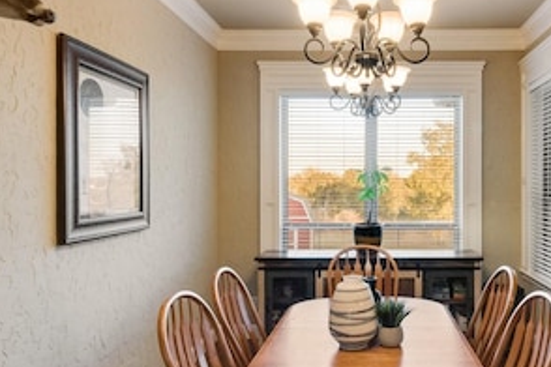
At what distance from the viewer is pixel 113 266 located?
2.94 m

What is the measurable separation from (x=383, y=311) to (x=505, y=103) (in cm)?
295

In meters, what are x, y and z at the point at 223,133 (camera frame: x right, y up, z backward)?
(-0.42, 0.44, -4.73)

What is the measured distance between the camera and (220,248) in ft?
15.6

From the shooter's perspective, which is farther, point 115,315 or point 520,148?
point 520,148

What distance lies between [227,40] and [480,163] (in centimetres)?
249

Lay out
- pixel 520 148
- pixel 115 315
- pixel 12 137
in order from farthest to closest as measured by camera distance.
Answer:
pixel 520 148, pixel 115 315, pixel 12 137

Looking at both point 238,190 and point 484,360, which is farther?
point 238,190

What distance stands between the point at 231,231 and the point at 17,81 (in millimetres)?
2718

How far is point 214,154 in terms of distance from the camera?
465 cm

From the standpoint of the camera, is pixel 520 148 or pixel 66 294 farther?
pixel 520 148

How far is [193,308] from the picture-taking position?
85.6 inches

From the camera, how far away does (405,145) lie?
4.49 meters

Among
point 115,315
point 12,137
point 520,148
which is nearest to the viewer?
point 12,137

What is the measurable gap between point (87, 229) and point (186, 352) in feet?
3.17

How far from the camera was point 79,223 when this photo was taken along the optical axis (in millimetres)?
2564

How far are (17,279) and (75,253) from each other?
39cm

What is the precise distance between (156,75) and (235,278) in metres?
1.52

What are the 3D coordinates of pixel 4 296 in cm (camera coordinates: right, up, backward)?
(-101, -43, -215)

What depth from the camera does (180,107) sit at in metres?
3.87

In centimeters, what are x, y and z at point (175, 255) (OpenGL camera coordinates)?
(-67, -51, -378)

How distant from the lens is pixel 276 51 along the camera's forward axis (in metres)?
4.64

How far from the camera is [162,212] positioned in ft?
11.7
